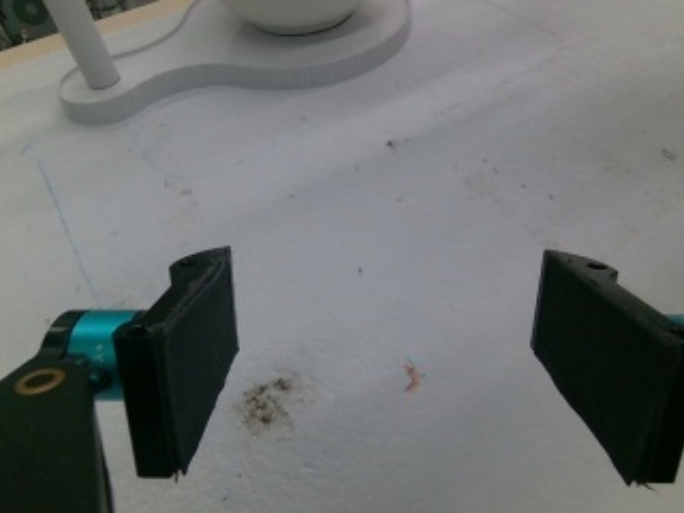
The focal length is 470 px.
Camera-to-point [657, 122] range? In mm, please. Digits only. 267
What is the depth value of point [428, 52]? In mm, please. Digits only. 329
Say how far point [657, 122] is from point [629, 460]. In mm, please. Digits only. 259
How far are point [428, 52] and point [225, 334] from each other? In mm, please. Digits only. 294
